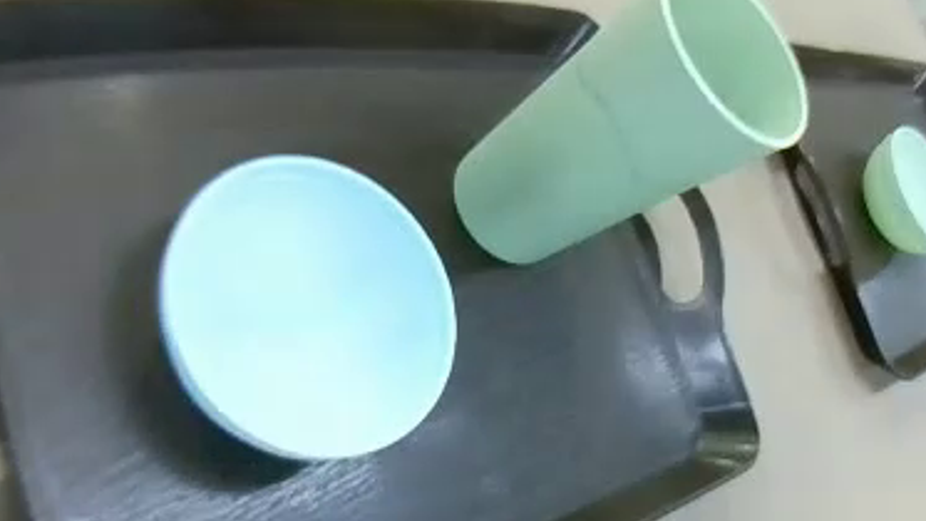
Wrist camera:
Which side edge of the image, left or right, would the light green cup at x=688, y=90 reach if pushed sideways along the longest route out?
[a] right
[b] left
[b] left

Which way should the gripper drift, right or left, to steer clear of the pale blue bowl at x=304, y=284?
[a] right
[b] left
[a] right

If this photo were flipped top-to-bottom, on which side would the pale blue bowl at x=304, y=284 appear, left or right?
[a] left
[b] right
[a] left

